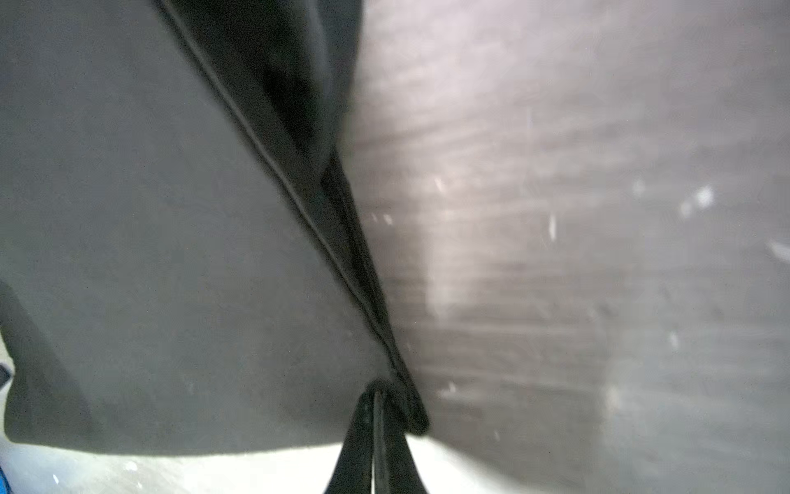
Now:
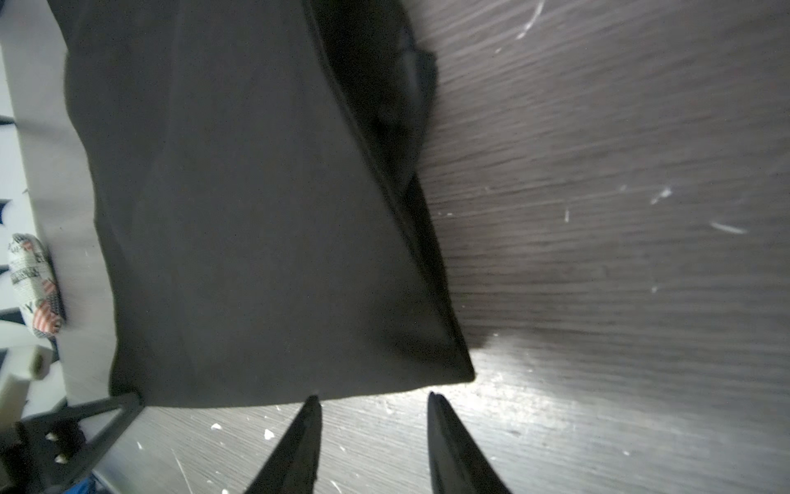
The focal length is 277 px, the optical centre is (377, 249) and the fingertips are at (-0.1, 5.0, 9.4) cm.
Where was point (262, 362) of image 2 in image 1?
[163, 404]
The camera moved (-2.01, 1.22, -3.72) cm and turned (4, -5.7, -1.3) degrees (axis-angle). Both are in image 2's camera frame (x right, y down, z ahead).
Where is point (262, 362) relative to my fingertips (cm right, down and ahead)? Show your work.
Same point in image 1: (163, 404)
Lens distortion: small
With the camera's turn undone = (163, 404) rotated by (-4, 5.7, 1.3) degrees = (193, 414)
Disparity in x = 193 − 262 = -69 px
Pixels from centre = 193 − 377 = -184 px
Depth = (focal length × move right − pixels from centre × move ahead) ÷ disparity = (277 × (-2.01) − (-184) × (-3.72)) ÷ (-69) = (-556.77 − 684.48) ÷ (-69) = -1241.25 ÷ (-69) = 18.0 cm
Right of the camera ≈ -7.5 cm
Down from the camera ≈ 6.8 cm
Offset = (right, down, depth) − fingertips = (-7.5, 6.8, 18.0) − (-0.1, 5.0, 9.4) = (-7.4, 1.8, 8.6) cm
Would closing now pinch that exact spot? no
